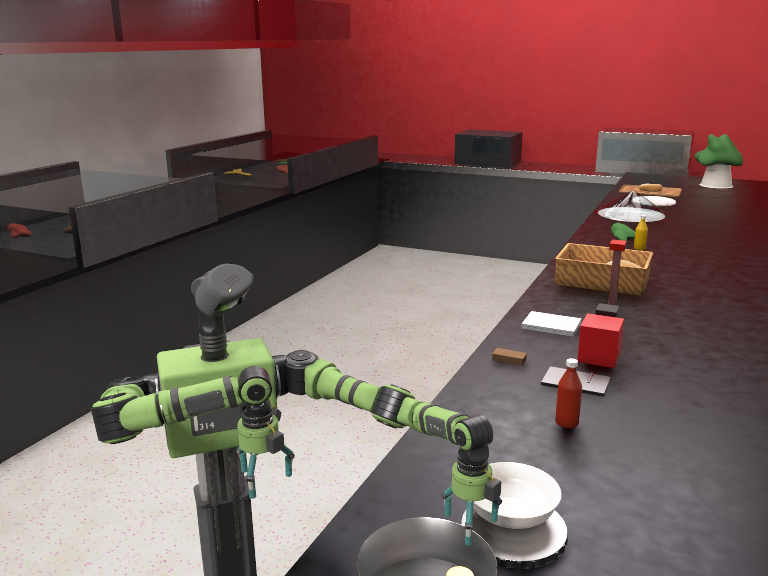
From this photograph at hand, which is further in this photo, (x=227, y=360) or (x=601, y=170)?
(x=601, y=170)

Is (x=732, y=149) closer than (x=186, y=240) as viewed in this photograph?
No

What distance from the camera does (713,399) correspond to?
2.449m

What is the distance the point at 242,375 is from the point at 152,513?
7.547 feet

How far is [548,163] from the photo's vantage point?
7273 millimetres

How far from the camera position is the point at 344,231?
7.051 metres

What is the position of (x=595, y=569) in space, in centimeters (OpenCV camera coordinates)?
(49.2, 65.5, 167.0)

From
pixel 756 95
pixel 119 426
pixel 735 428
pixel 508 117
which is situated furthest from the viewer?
pixel 508 117

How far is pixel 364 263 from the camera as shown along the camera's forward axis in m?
7.198

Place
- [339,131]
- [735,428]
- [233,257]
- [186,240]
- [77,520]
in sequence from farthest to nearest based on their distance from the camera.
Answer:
[339,131]
[233,257]
[186,240]
[77,520]
[735,428]

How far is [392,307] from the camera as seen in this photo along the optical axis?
600.9 centimetres

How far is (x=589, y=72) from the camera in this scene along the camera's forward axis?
7075 millimetres

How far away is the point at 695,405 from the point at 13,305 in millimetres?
3300

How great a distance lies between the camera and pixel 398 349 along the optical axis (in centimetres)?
519.4

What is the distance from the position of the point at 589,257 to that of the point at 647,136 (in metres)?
3.218

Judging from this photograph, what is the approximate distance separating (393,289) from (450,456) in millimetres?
4343

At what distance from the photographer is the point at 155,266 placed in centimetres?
470.2

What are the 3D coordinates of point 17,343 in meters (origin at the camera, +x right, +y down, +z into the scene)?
(-1.952, 0.296, 3.823)

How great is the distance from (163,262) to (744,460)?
146.86 inches

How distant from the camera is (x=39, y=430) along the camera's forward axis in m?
4.029

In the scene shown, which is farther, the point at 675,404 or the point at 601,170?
the point at 601,170

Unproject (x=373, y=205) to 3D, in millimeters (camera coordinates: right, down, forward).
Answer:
(-111, -870, 7570)

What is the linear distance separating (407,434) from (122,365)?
2879 mm
